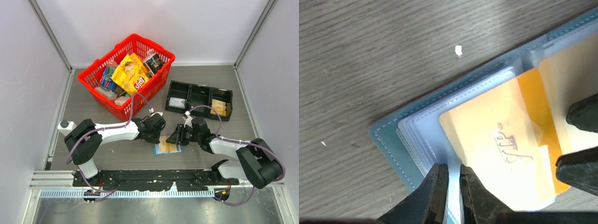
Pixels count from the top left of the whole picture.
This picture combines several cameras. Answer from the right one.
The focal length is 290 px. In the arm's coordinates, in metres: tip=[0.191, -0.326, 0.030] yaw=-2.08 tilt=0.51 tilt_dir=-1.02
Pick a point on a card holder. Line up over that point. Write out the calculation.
Card holder: at (391, 139)
Where the gripper would land: (445, 156)
Error right in the image ≈ -0.029 m
Error up in the image ≈ 0.015 m
Image right, in the arm's axes = (cos(yaw), sin(yaw)) = (cos(-2.08), sin(-2.08)) = (-0.487, -0.873)
Image up, in the arm's axes = (-sin(yaw), cos(yaw)) = (0.873, -0.487)
Move = error right × image right + error up × image up = -0.029 × (-0.487, -0.873) + 0.015 × (0.873, -0.487) = (0.027, 0.018) m
Goal = tip + move = (0.191, -0.326) + (0.027, 0.018) = (0.218, -0.308) m
Length of the move = √(0.027² + 0.018²) = 0.032 m
Lined up already (within 0.02 m)? 0.032 ≥ 0.02, so no
